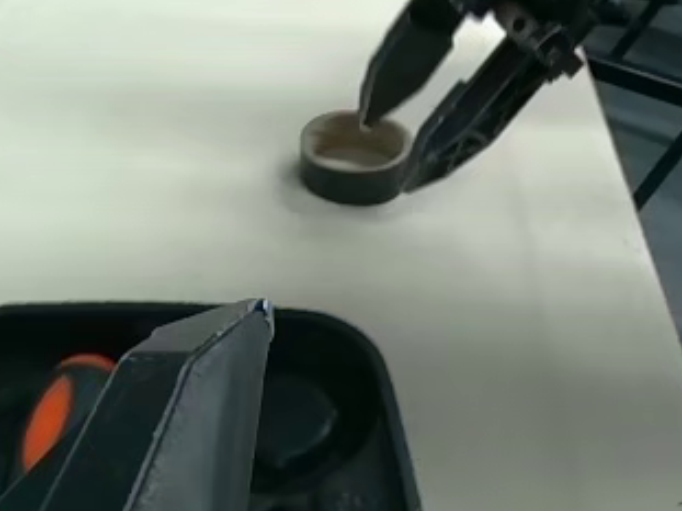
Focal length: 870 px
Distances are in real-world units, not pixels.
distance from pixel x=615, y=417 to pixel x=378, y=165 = 15.6 cm
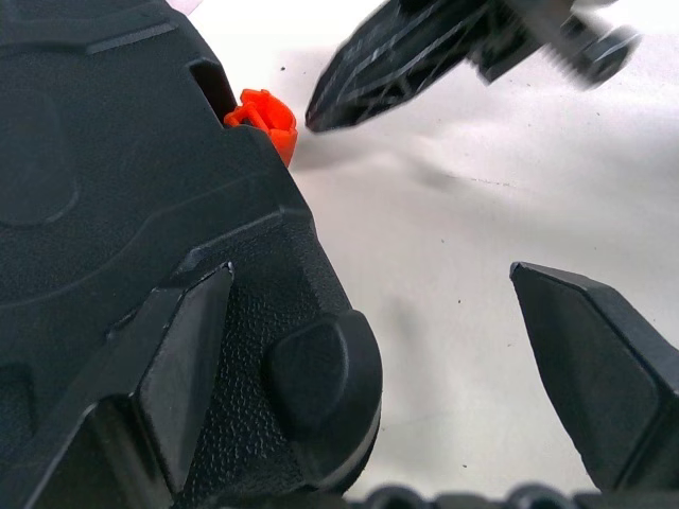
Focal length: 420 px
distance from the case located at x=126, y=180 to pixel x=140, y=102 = 3.4 cm
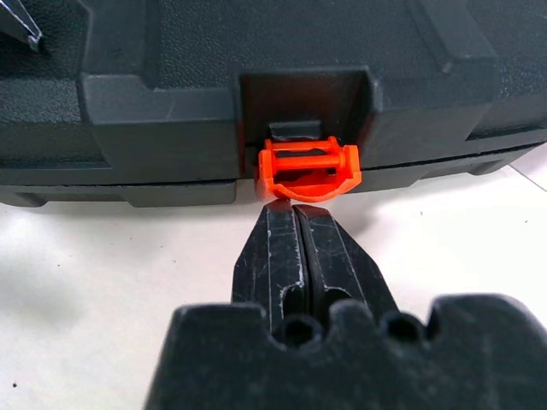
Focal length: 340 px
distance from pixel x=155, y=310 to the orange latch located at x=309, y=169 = 7.2 cm
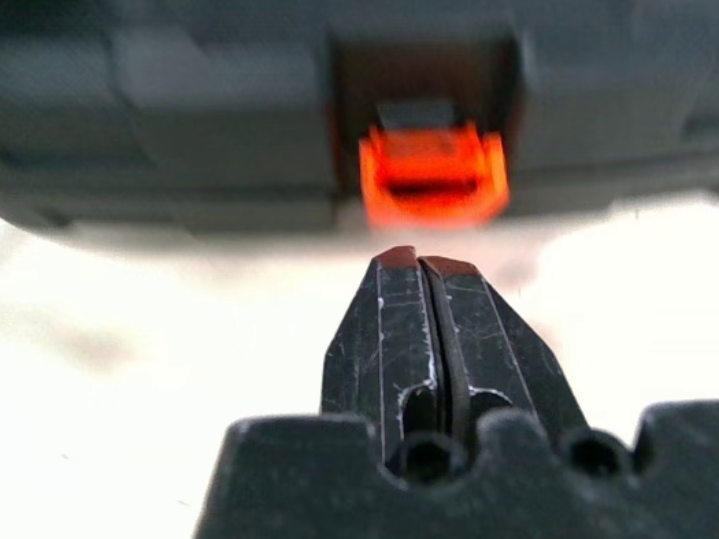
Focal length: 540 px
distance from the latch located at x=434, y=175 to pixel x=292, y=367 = 6.2 cm
